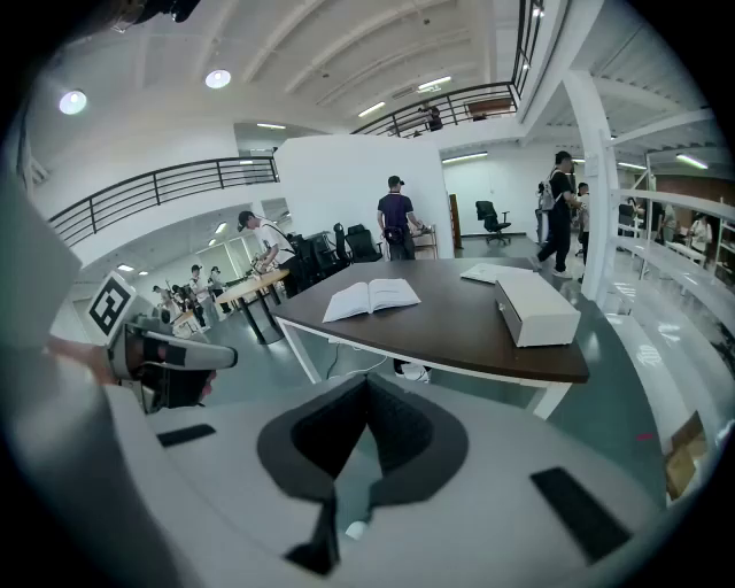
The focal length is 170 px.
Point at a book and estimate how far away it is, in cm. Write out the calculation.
Pixel: (361, 299)
Edges: (329, 305), (411, 288)
Apparent size = √((411 - 329)² + (305 - 288)²) = 84 px
Actual size ≈ 36.9 cm
Distance from the camera = focal length × actual size / apparent size = 170 × 36.9 / 84 = 74.7 cm
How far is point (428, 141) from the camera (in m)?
2.21
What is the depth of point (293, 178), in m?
3.79
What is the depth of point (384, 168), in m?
2.70
